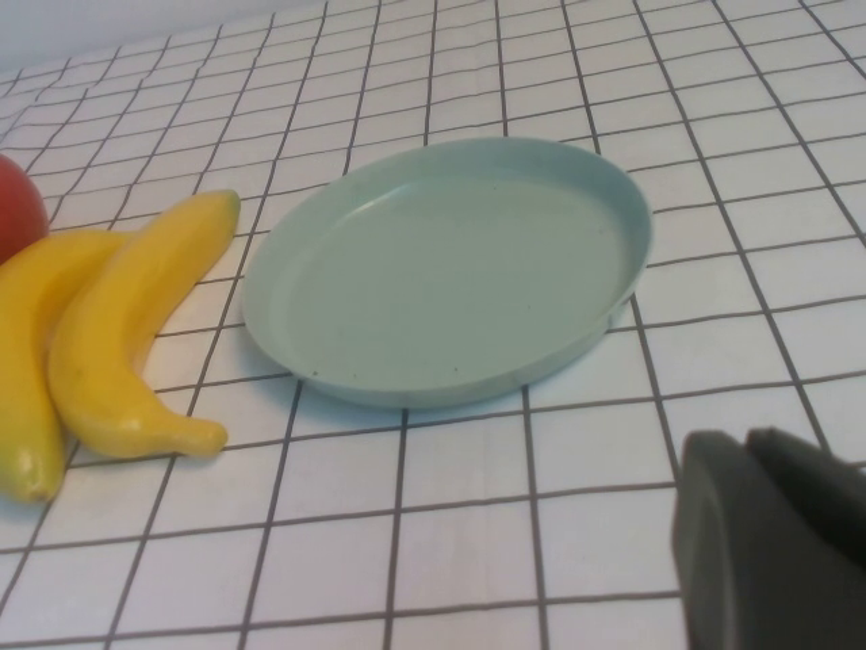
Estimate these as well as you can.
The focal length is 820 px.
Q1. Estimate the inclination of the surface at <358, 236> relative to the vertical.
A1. 89°

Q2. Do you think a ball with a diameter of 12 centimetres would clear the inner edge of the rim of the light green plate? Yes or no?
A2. yes

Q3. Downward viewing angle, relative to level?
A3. 39°

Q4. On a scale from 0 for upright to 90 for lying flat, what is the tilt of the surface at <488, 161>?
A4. 47°

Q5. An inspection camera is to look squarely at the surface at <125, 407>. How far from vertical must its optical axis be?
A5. 25°

